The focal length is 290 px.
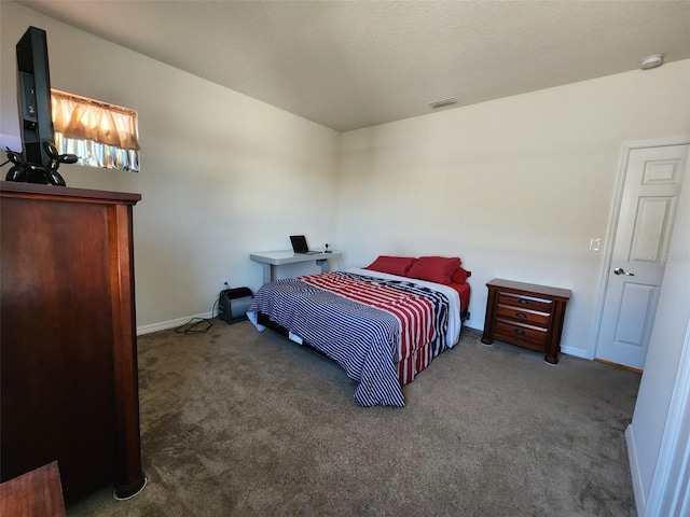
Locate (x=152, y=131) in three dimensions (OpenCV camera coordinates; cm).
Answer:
(-191, -126, 291)

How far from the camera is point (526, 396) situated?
7.37 feet

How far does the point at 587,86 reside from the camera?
9.28 feet

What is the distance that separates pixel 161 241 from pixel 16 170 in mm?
2080

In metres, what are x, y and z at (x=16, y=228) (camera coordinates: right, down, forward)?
(-1.09, -0.10, 0.97)

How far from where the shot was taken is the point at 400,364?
89.2 inches

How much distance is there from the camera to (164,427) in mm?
1768

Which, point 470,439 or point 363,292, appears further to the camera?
point 363,292

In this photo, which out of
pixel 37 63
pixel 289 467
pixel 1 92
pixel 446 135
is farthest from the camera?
pixel 446 135

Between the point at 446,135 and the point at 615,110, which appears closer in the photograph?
the point at 615,110

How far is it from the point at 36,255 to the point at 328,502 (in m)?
1.54

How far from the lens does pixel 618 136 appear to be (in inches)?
107

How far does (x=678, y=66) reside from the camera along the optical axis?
2.43 m

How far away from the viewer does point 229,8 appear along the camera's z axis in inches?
81.8

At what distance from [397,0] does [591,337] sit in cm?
343

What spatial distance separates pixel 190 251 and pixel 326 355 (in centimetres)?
208

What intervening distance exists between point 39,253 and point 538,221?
3.84m

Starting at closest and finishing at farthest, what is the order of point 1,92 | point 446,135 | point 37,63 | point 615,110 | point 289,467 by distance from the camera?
1. point 37,63
2. point 289,467
3. point 1,92
4. point 615,110
5. point 446,135

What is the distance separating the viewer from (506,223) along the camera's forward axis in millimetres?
3373

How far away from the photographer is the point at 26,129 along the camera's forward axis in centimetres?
117

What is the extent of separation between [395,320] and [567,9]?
2398mm

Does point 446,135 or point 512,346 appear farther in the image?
point 446,135

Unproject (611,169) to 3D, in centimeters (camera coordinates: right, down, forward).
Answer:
(252, -84, 277)
